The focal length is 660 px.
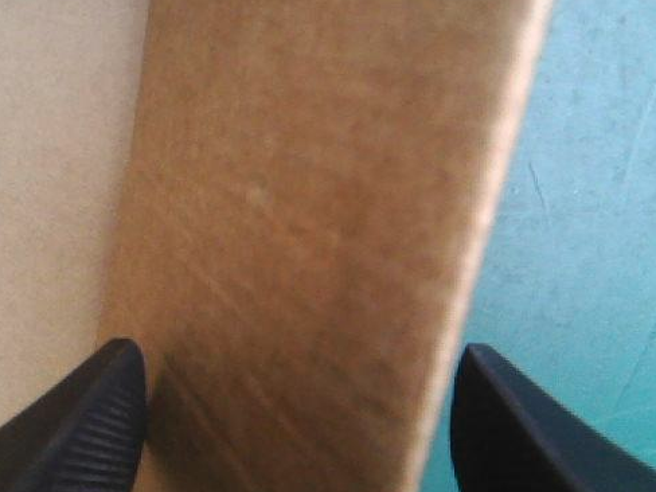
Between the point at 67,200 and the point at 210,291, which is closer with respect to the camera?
the point at 210,291

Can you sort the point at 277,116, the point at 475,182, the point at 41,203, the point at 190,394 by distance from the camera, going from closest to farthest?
1. the point at 475,182
2. the point at 277,116
3. the point at 190,394
4. the point at 41,203

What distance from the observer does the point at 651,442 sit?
0.641 ft

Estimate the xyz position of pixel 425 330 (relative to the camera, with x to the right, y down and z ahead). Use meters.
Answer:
(0.011, 0.010, 0.080)

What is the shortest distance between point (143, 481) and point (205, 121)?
7.4 centimetres

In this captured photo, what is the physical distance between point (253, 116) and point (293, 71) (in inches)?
0.49

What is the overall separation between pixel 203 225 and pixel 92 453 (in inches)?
1.73

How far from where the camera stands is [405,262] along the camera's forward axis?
8.2 cm

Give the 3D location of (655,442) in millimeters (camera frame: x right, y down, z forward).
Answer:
(91, 55, 195)

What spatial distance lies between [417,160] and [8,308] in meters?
0.13

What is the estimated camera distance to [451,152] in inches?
3.04

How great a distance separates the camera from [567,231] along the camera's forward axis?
0.18 m

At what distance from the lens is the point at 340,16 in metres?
0.09

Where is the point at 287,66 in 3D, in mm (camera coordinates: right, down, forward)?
(-6, -28, 101)

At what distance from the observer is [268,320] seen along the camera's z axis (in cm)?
10.3

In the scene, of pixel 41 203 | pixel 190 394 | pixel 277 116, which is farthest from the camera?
pixel 41 203

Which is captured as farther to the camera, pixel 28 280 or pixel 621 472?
pixel 28 280

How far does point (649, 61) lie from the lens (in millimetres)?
165

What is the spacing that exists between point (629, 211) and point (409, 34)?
0.12m

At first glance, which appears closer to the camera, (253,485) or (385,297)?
(385,297)

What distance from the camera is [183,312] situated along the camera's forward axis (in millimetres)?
126

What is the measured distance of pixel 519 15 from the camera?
71 mm

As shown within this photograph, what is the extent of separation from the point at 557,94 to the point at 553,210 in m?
0.03
